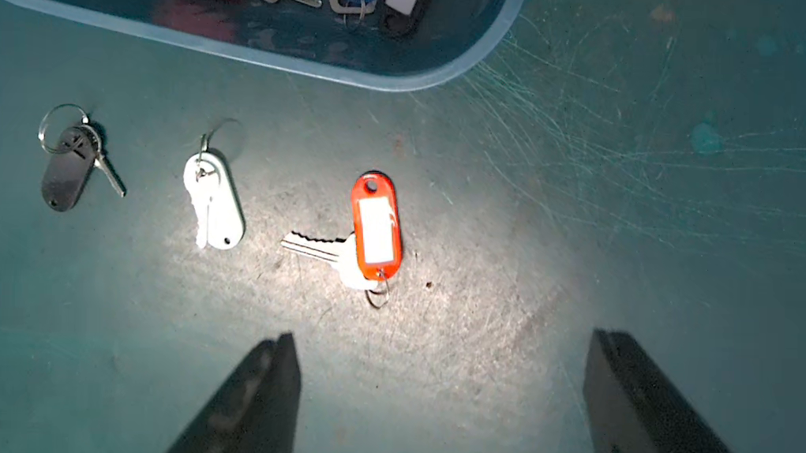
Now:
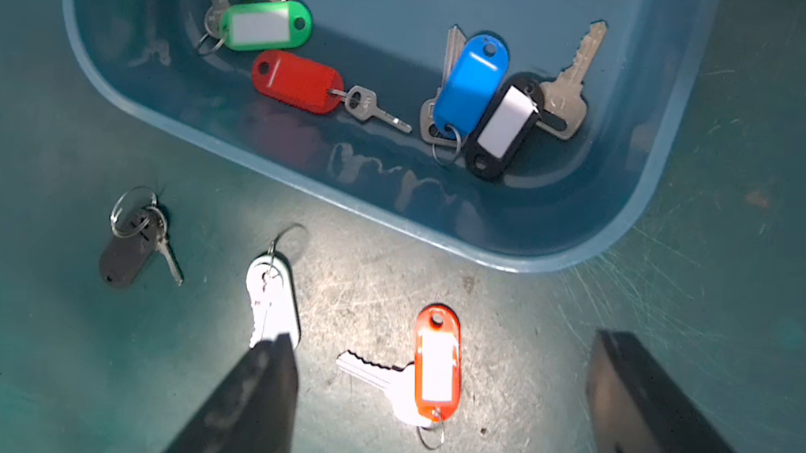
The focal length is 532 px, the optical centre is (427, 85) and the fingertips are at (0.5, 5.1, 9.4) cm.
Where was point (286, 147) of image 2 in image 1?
[199, 27]
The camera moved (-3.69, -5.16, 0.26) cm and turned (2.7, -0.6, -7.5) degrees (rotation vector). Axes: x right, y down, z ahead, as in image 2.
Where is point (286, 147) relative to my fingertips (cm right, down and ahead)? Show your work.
In image 1: (199, 27)
Lens distortion: small
Corrected for the turn = (199, 27) rotated by (-2.7, 0.6, 7.5) degrees = (215, 24)
Disparity in y = 24 - 147 = -123 px
Pixels from centre = 24 - 85 = -61 px
Depth = (focal length · move down - pixels from centre · move ahead) / disparity = (532 · (-5.16) - (-61) · 0.26) / (-123) = (-2745.12 - (-15.86)) / (-123) = -2729.26 / (-123) = 22.2 cm
Right of the camera ≈ -5.9 cm
Down from the camera ≈ 2.4 cm
Offset = (right, down, depth) - fingertips = (-5.9, 2.4, 22.2) - (0.5, 5.1, 9.4) = (-6.4, -2.7, 12.8) cm
Would closing now pinch that exact spot? no
